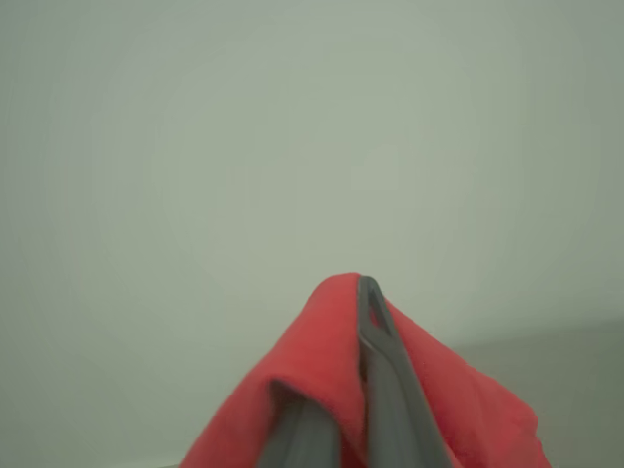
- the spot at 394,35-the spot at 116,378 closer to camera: The spot at 394,35.
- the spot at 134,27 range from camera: 60.2 cm.
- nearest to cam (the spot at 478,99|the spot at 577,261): The spot at 478,99.
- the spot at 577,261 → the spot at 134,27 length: 107.6 cm.
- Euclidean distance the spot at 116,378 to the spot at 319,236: 54.5 cm.
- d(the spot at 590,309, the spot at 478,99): 64.6 cm.
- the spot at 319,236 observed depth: 68.8 cm.
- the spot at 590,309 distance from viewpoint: 76.1 cm.
